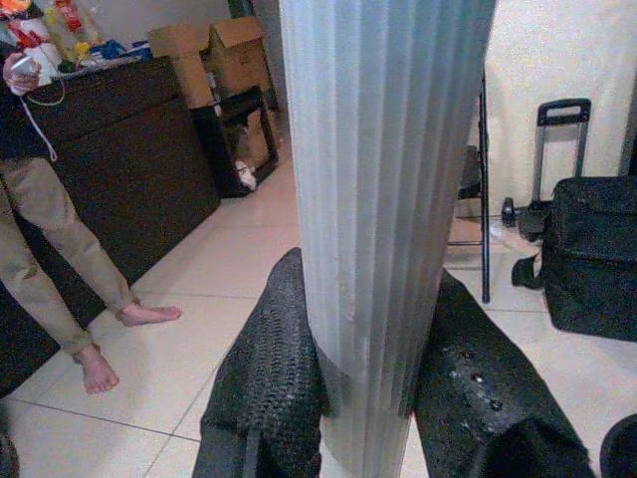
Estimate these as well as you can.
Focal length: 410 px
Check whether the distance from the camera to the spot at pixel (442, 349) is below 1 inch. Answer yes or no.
No
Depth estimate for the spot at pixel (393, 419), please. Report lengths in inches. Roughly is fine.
That's 3 inches.
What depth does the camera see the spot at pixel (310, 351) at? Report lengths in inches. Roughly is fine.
Roughly 3 inches from the viewpoint.
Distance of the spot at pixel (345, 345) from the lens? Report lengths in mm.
Roughly 63 millimeters.
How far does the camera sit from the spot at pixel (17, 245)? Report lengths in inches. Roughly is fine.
Approximately 46 inches.
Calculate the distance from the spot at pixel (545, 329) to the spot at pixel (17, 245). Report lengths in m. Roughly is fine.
Somewhere around 1.48 meters.
